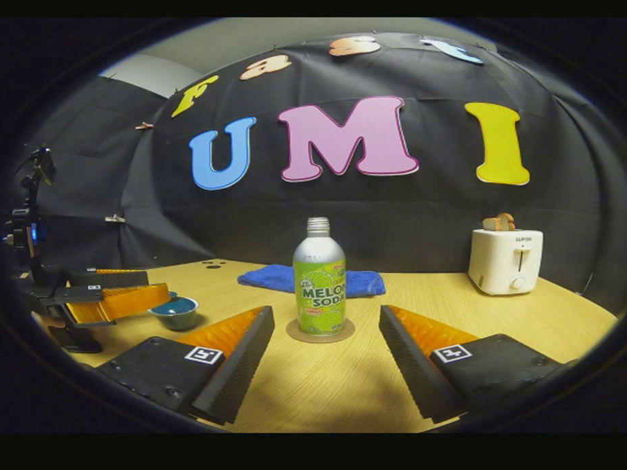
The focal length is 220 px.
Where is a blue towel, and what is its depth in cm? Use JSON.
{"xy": [274, 277], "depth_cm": 52.3}
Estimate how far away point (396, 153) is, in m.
0.51
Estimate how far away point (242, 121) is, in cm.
61.7
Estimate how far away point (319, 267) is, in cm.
25.8
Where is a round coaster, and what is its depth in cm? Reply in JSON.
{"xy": [292, 329], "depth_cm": 28.9}
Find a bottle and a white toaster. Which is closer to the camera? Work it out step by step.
Bottle: at (319, 257), depth: about 25.9 cm
White toaster: at (506, 250), depth: about 31.5 cm
Compare the depths: 25.9 < 31.5
Answer: bottle
